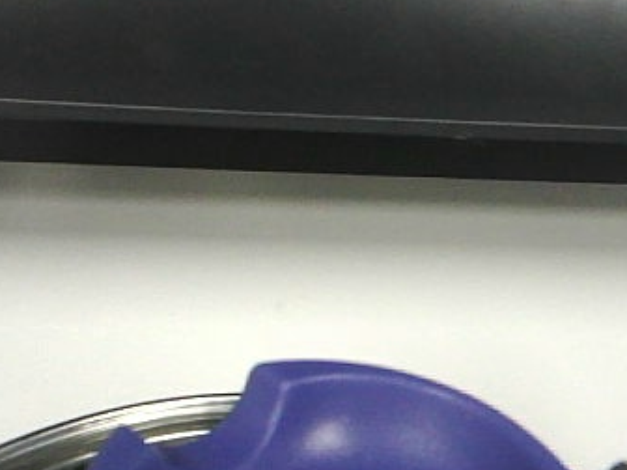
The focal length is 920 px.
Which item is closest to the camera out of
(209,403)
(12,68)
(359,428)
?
(359,428)

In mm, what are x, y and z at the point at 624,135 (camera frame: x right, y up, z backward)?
(115, 37, -339)

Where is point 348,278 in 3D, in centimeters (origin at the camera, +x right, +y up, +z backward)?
(1.6, -2.0, -41.7)

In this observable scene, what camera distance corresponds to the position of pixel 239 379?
0.424 m

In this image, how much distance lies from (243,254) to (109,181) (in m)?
0.065

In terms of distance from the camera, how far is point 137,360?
0.417m

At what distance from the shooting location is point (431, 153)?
0.337m

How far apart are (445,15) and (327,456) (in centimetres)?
24.9

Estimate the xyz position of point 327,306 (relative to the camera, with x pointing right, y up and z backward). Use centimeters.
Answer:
(0.6, -3.3, -42.0)

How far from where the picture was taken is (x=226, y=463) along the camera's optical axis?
0.118 m

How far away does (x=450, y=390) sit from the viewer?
0.416 feet

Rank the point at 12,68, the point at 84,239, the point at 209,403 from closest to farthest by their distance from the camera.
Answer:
the point at 209,403, the point at 12,68, the point at 84,239

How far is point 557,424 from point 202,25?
255 millimetres

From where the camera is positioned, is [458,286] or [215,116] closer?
[215,116]

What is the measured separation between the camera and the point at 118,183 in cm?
39.9

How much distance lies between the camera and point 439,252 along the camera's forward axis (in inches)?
16.45

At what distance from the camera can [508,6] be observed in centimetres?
34.4

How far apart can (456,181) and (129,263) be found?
0.149m

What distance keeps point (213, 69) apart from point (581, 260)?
199 mm

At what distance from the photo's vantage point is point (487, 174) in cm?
34.4

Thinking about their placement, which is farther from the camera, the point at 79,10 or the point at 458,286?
the point at 458,286

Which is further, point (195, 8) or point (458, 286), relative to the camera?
point (458, 286)

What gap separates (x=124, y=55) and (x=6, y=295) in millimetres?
137
